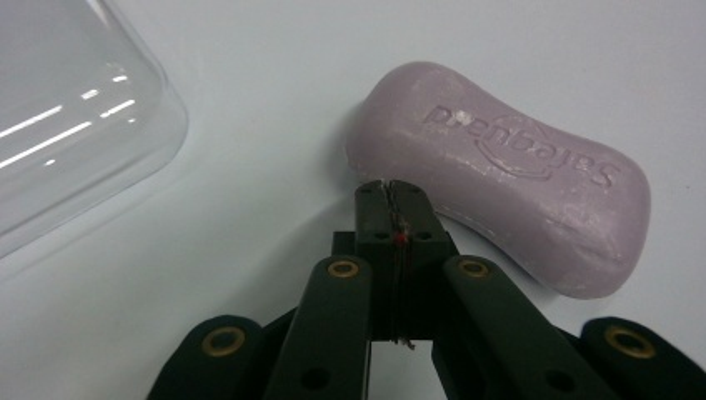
How long do you think the lilac oblong soap bar is? Measure in inches. Just the number.
3.6
Not the length, the width: how wide is the lilac oblong soap bar? Measure in inches. Just the number.
1.5
How far into the scene is the lilac oblong soap bar, counting from the camera? Measure in inches. Just the number.
4.1
